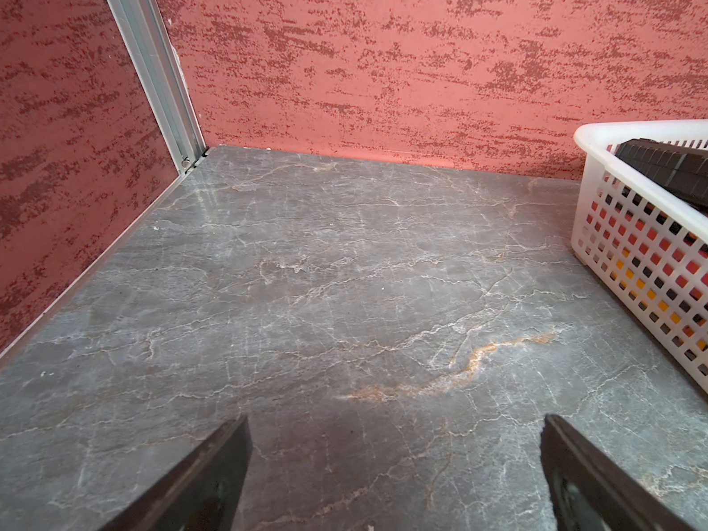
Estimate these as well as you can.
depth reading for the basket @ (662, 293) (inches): 8.5
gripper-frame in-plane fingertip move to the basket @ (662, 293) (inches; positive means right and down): [7.6, 1.1]
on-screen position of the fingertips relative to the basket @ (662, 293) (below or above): below
